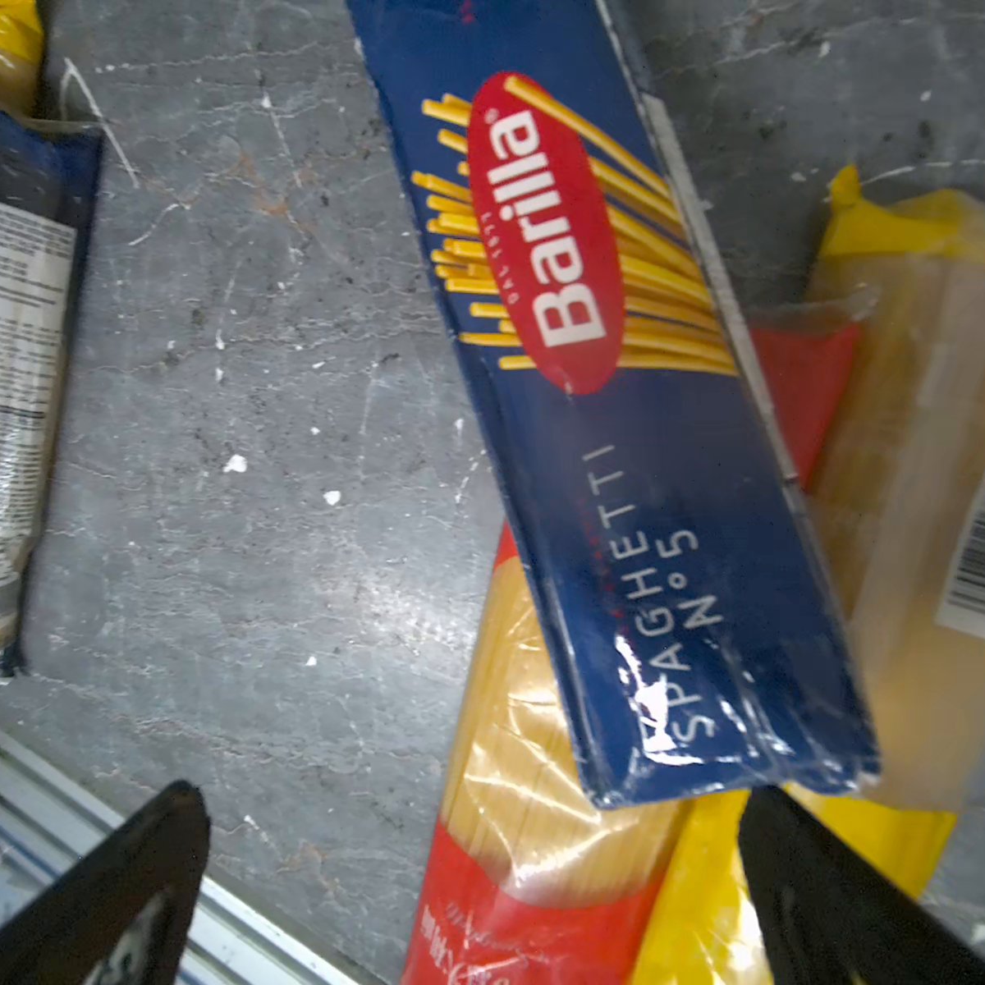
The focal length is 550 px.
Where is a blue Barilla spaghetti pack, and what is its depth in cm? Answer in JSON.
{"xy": [688, 613], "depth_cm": 12.4}
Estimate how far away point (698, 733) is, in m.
0.123
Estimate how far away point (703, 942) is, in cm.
16.4
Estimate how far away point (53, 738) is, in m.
0.312
